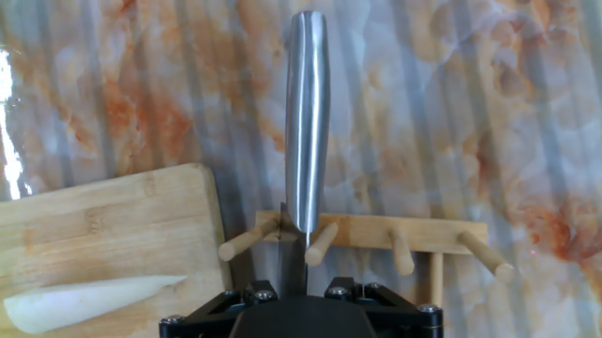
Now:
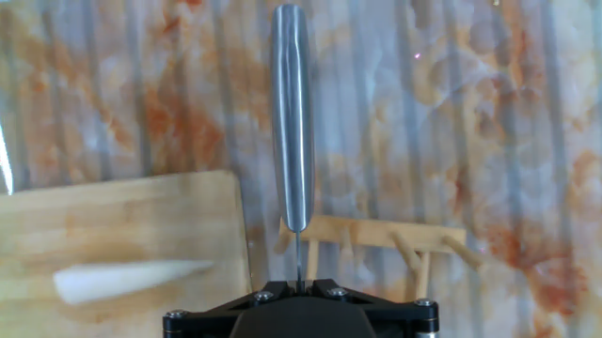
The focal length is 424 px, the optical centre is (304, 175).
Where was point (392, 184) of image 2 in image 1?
[396, 164]
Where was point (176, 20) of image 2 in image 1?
out of view
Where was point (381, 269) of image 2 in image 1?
[392, 271]
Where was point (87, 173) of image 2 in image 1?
[48, 180]
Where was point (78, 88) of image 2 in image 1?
[34, 86]
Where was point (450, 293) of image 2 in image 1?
[484, 297]
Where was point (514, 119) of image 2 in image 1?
[544, 68]
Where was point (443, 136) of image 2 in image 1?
[455, 99]
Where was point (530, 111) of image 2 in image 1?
[564, 56]
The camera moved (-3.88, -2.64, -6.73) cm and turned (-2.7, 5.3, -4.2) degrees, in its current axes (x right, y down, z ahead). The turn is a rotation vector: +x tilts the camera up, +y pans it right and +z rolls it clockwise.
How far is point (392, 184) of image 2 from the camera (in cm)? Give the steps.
In image 1: (396, 164)
Lens distortion: small
Without the rotation = (396, 164) rotated by (2.7, -5.3, 4.2) degrees = (357, 150)
Parallax in x = 357 - 392 = -35 px
Pixels from centre = 357 - 304 = 53 px
Depth = (focal length × move right - pixels from centre × move ahead) / parallax = (424 × (-3.88) - 53 × (-6.73)) / (-35) = (-1645.12 - (-356.69)) / (-35) = -1288.43 / (-35) = 36.8 cm
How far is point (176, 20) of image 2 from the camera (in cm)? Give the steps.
In image 1: out of view, so can't triangulate
Depth by eye ≈ 38.0 cm
